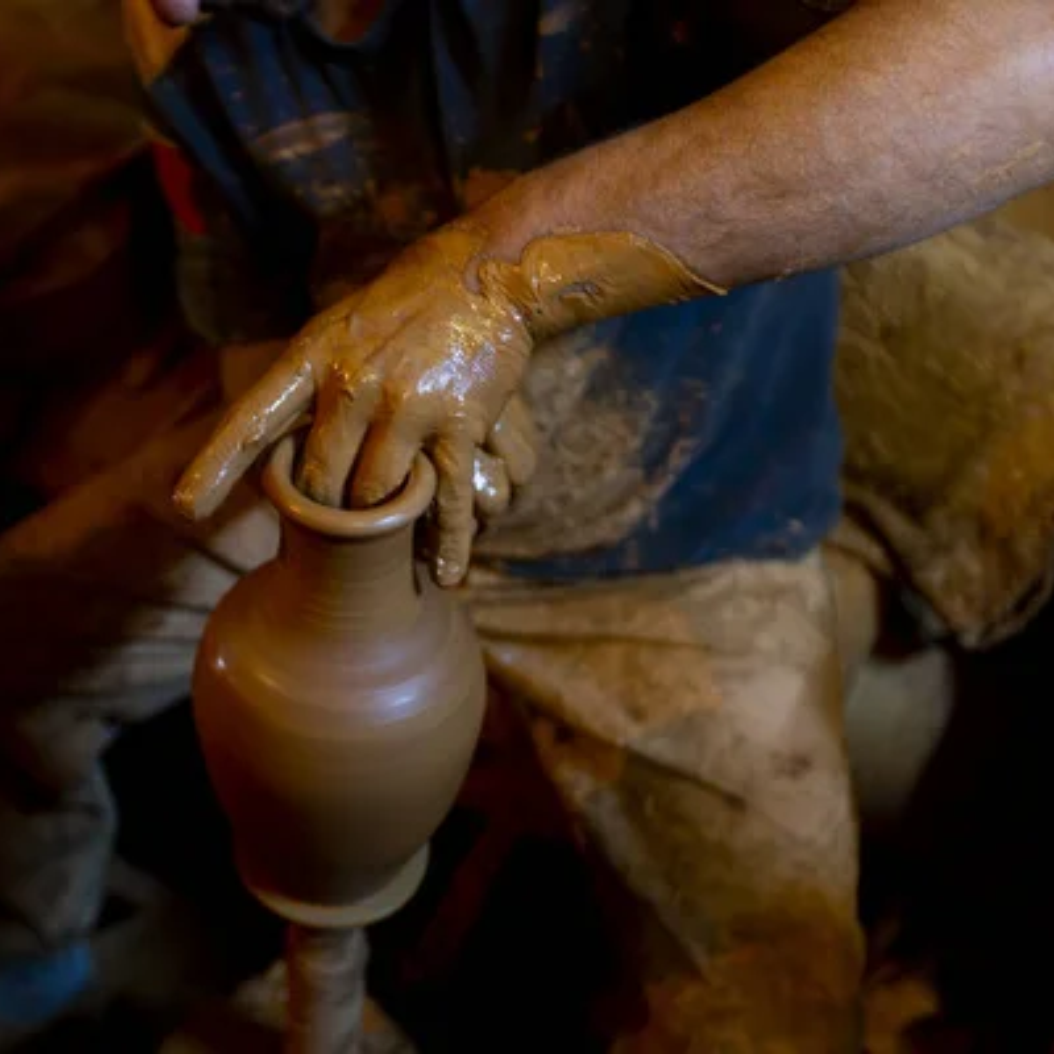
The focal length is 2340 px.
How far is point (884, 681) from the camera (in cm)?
152.2
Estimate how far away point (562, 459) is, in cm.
130.3
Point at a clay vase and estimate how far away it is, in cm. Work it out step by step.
Position in the image: (335, 707)
Endpoints: (293, 443), (330, 923)
Size in pixels = √((330 − 293)² + (923 − 443)²) = 481 px
Physical size ≈ 22.5 cm
Distance = focal length × physical size ÷ size in pixels = 2340 × 22.5 ÷ 481 = 109.5 cm
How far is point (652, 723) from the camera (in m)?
1.280
